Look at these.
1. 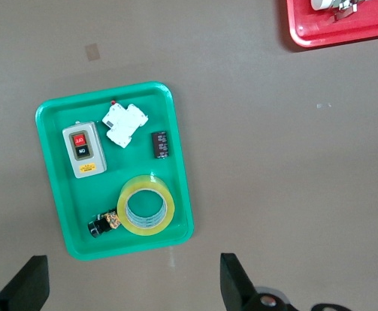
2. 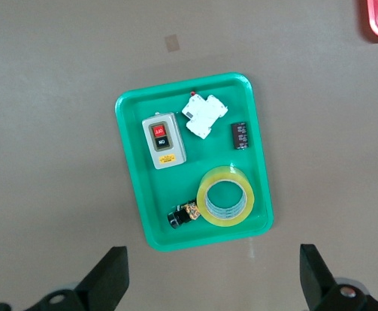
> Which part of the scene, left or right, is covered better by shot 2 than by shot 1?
Left
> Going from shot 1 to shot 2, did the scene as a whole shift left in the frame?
No
